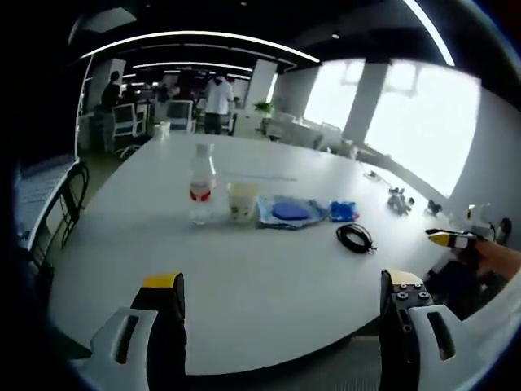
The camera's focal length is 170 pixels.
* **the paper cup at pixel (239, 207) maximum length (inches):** 3.8
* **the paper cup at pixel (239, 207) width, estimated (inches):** 2.3
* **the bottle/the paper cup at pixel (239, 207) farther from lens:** paper cup
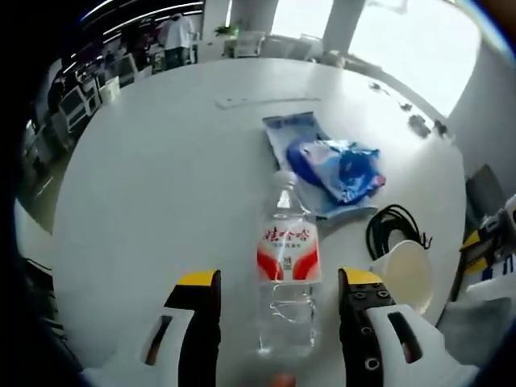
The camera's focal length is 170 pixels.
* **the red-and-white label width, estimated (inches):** 1.8
